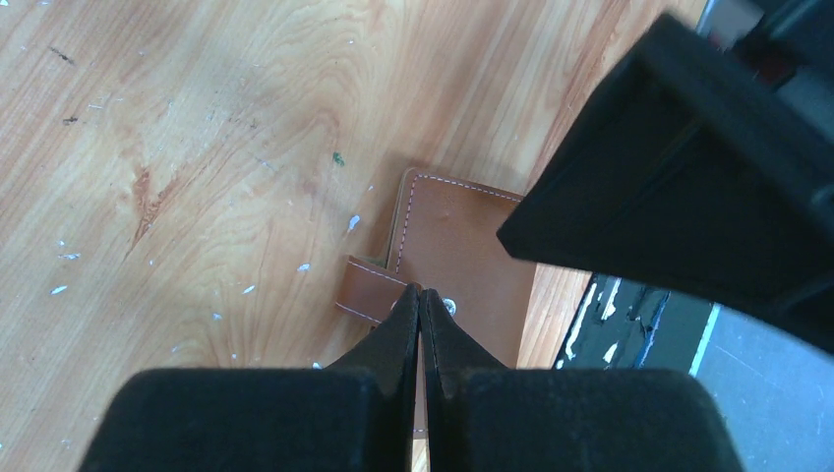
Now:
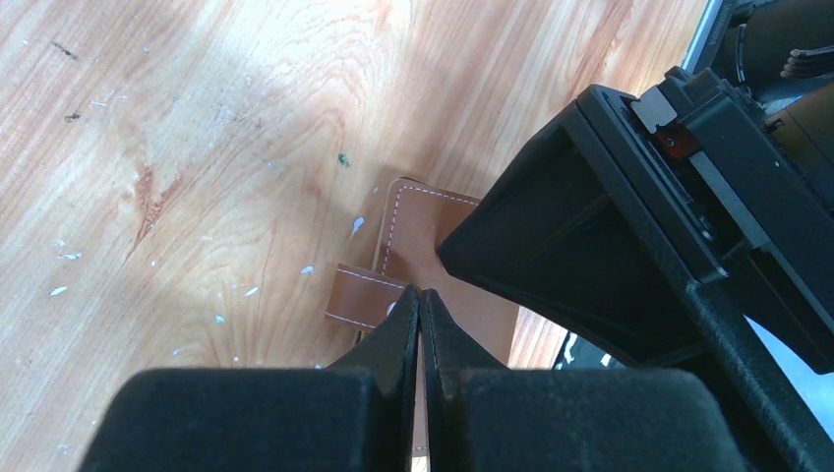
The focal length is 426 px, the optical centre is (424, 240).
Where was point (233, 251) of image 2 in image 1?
[230, 249]
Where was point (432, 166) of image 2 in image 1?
[427, 164]
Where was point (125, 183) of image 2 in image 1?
[122, 184]
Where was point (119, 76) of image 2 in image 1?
[115, 79]
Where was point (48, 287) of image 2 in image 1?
[49, 286]
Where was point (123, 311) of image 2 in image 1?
[122, 309]
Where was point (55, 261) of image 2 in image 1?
[55, 260]
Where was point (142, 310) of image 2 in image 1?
[140, 308]
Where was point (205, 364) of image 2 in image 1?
[203, 362]
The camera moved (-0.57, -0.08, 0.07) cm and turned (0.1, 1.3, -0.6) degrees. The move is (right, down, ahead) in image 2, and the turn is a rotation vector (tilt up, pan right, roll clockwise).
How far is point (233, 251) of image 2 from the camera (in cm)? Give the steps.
Match in image 1: (230, 249)
Lens distortion: small
With the camera's turn undone = (230, 249) rotated by (-0.1, -1.3, 0.6) degrees = (218, 248)
Parallax in x = 218 - 233 = -15 px
Pixels from centre = 218 - 424 = -206 px
Depth = (focal length · move right - pixels from centre · move ahead) / parallax = (426 · (-0.57) - (-206) · 0.07) / (-15) = (-242.82 - (-14.42)) / (-15) = -228.4 / (-15) = 15.2 cm
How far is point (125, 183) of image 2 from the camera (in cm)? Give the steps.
Match in image 1: (122, 184)
Lens distortion: small
With the camera's turn undone = (122, 184) rotated by (-0.1, -1.3, 0.6) degrees = (108, 181)
Parallax in x = 108 - 125 = -17 px
Pixels from centre = 108 - 424 = -316 px
Depth = (focal length · move right - pixels from centre · move ahead) / parallax = (426 · (-0.57) - (-316) · 0.07) / (-17) = (-242.82 - (-22.12)) / (-17) = -220.7 / (-17) = 13.0 cm
